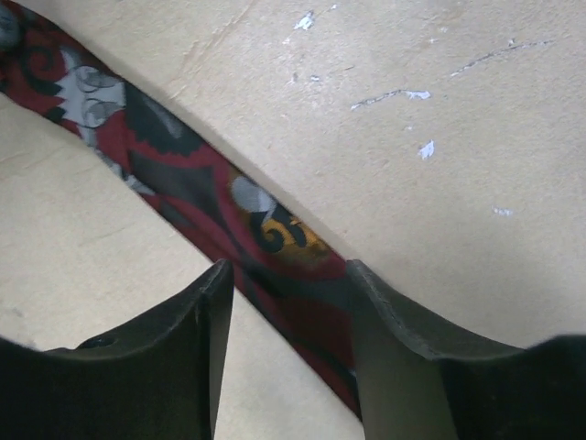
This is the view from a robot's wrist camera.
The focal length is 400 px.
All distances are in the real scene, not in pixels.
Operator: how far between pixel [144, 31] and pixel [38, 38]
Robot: ~45 mm
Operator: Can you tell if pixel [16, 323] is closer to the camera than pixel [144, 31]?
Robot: no
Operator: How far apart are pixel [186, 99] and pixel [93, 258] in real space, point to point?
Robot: ~89 mm
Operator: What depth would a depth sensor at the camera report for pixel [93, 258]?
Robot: ~192 mm
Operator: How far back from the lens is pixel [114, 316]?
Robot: ~193 mm
